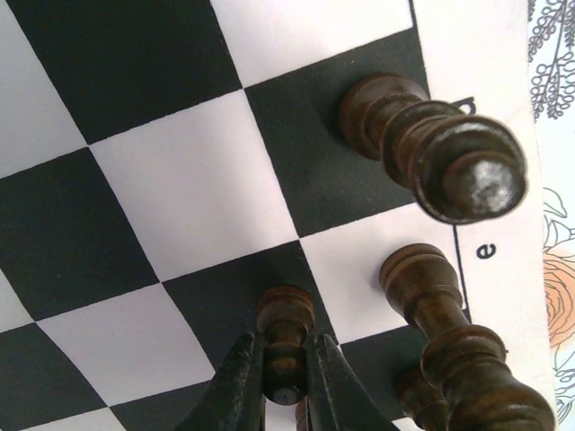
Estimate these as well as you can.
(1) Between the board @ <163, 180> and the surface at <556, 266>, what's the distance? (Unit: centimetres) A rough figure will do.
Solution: 10 cm
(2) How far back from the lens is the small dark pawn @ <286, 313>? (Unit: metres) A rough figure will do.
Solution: 0.10 m
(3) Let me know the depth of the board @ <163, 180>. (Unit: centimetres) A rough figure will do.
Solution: 9 cm
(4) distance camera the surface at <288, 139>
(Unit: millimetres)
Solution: 86 mm
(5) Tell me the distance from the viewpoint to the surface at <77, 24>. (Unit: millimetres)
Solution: 75 mm
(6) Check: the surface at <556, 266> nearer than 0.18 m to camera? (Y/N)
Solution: Y
